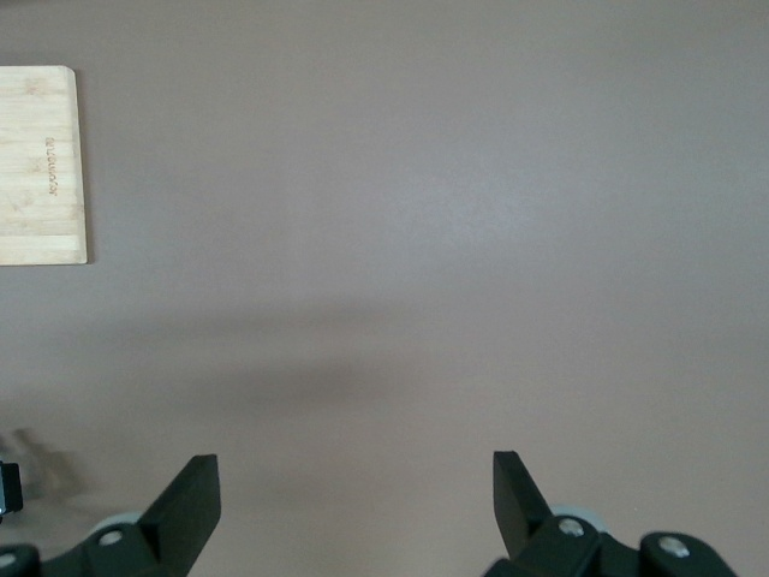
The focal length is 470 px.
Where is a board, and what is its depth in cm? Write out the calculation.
Location: (41, 167)
Edges: (43, 66), (43, 263)
Span in pixels = 263 − 66 = 197 px
Actual span ≈ 23.8 cm
Distance = focal length × actual span / span in pixels = 470 × 23.8 / 197 = 56.8 cm
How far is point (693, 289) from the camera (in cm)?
58.1
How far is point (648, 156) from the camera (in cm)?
56.8
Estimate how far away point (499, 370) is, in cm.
59.3
